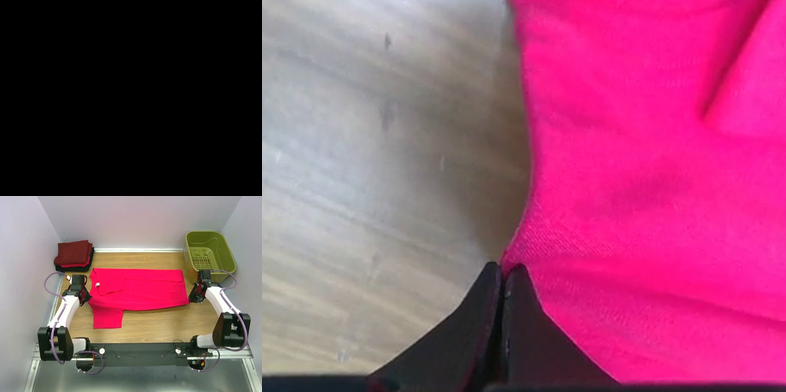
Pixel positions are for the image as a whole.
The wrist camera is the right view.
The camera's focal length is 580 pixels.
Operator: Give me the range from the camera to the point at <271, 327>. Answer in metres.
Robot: 0.230 metres.
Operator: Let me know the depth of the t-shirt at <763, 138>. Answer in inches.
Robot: 8.9 inches.
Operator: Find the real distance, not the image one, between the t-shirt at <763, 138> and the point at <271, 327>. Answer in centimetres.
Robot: 20.8 centimetres.
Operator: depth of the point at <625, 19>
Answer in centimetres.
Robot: 21.0 centimetres.
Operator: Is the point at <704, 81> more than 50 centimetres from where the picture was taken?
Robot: No.
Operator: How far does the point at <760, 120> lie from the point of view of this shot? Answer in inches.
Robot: 8.7 inches.
